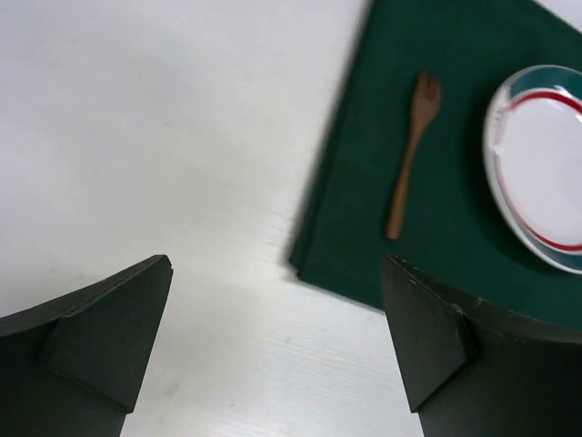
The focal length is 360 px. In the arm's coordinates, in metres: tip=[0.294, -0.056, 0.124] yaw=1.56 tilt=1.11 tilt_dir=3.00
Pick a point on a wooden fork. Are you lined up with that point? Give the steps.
Wooden fork: at (411, 155)
Spot straight below the gripper: (243, 277)
Offset right in the image ≈ 0.140 m
Offset up in the image ≈ 0.105 m
Image right, in the arm's axes = (cos(yaw), sin(yaw)) = (cos(1.56), sin(1.56)) = (0.011, 1.000)
Image up, in the arm's axes = (-sin(yaw), cos(yaw)) = (-1.000, 0.011)
Move = offset right × image right + offset up × image up = 0.140 × (0.011, 1.000) + 0.105 × (-1.000, 0.011) = (-0.103, 0.141) m
Goal = tip + move = (0.294, -0.056) + (-0.103, 0.141) = (0.191, 0.085) m
Distance to move = √((-0.103)² + 0.141²) = 0.175 m
Lined up (within 0.02 m)? 0.175 ≥ 0.02, so no
